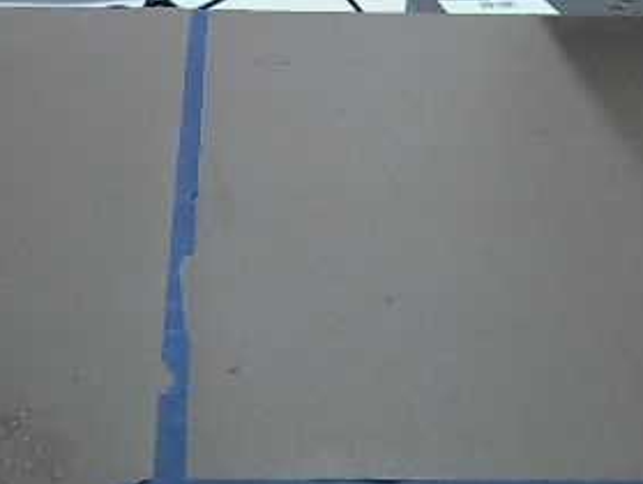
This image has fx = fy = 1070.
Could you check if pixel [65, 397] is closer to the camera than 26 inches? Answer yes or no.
yes
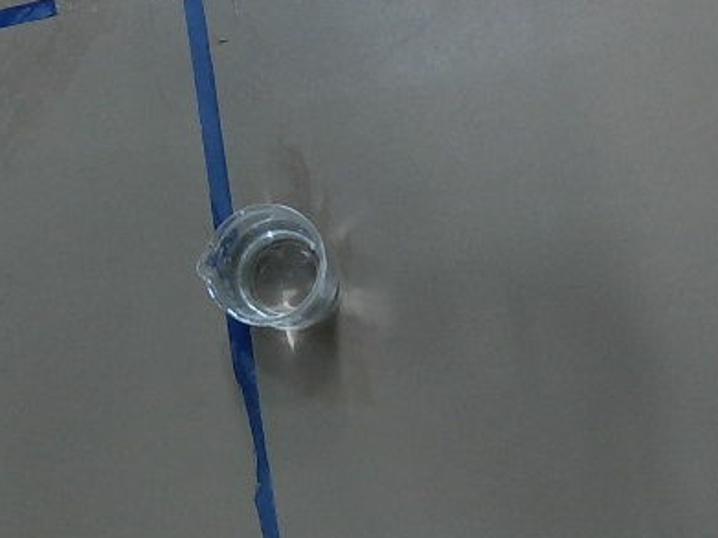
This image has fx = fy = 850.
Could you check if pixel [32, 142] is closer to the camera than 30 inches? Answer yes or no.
yes
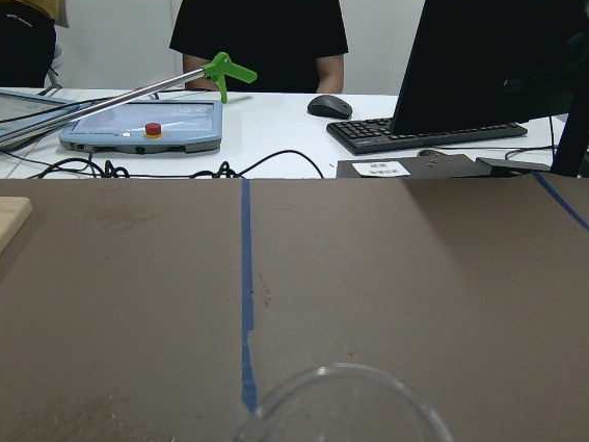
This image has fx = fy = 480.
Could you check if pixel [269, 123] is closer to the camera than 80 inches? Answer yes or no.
yes
